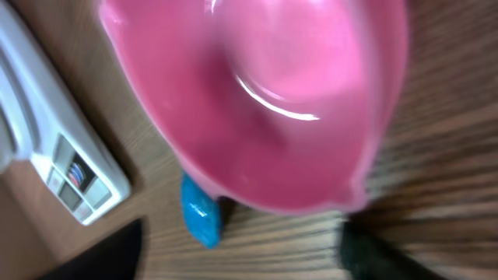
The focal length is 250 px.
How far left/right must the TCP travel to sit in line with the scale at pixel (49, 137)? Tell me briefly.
Approximately 6.0 inches to the left.

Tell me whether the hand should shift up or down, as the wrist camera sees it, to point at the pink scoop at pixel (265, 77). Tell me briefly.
Up in the wrist-cam view.

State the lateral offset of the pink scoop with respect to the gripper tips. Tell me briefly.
Best guess: 0.3 inches to the right.

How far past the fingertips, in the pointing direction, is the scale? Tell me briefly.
Around 4.1 inches to go.

